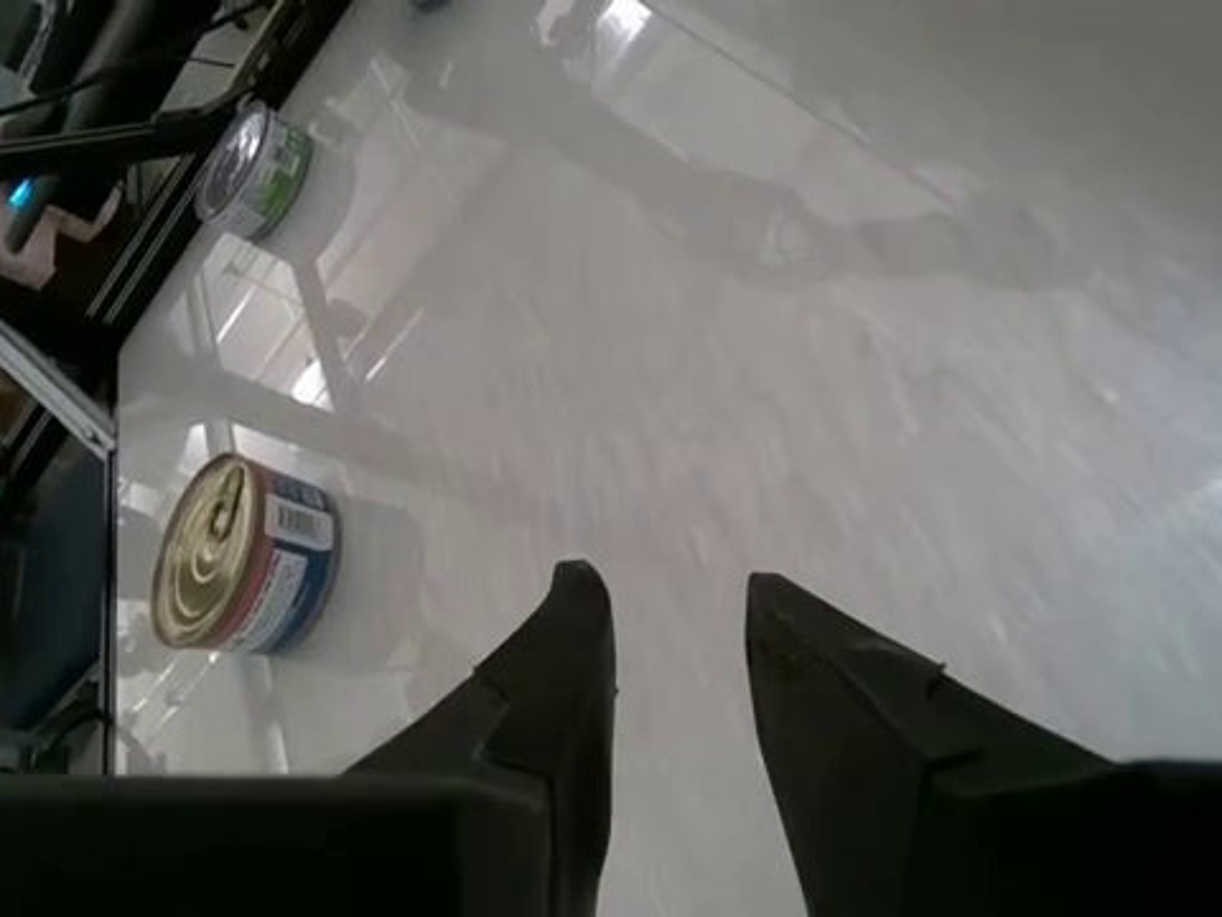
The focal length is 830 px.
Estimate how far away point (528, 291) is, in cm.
32.8
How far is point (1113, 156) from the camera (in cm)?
19.1
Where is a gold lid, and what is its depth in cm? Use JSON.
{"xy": [210, 533], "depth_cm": 35.7}
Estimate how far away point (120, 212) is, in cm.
78.0
